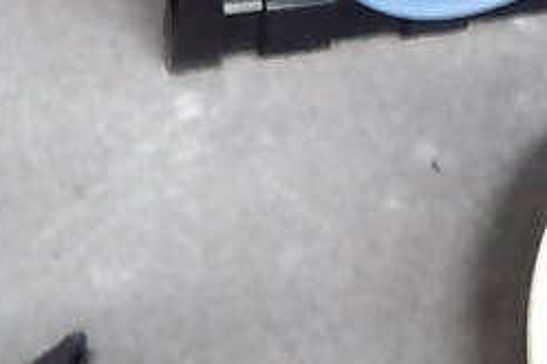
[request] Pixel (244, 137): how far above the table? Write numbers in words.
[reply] Zero centimetres.
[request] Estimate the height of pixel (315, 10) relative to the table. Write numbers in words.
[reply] Two centimetres.
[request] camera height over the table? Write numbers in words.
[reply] Twenty-seven centimetres.
